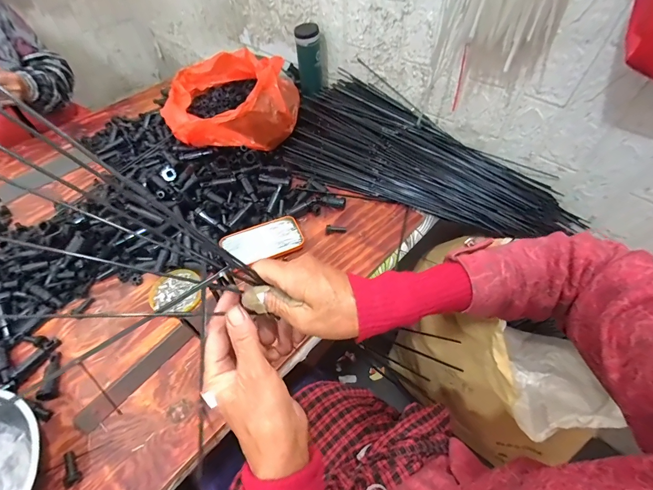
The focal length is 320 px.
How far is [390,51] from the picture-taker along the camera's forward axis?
0.730m

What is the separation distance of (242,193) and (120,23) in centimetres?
153.1

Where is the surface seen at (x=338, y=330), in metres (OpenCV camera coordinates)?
(0.010, 0.073, 0.273)

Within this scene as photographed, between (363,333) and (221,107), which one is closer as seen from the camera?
(363,333)

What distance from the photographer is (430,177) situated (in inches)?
26.01

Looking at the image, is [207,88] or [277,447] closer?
[277,447]

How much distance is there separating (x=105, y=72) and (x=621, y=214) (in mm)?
2061

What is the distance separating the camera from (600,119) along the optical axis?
1.826 ft

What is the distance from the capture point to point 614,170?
58.3 centimetres

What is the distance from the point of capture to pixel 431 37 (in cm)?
65.1

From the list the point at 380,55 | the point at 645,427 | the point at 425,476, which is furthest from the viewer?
the point at 380,55

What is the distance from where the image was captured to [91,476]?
0.397m

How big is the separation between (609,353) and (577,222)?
519 millimetres

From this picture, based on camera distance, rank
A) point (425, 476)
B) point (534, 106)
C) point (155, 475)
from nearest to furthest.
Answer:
point (155, 475)
point (425, 476)
point (534, 106)

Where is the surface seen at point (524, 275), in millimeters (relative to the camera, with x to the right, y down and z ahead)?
(179, 28, 295)

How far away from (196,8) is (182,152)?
0.766m

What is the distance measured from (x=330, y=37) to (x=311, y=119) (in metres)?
0.237

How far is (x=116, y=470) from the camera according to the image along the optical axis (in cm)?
40.1

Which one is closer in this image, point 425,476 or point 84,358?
point 425,476

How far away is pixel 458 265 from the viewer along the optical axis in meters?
0.304

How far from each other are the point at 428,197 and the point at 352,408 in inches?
16.53

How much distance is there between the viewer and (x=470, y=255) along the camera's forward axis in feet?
1.024

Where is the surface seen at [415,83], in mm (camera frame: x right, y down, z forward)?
(202, -365, 737)
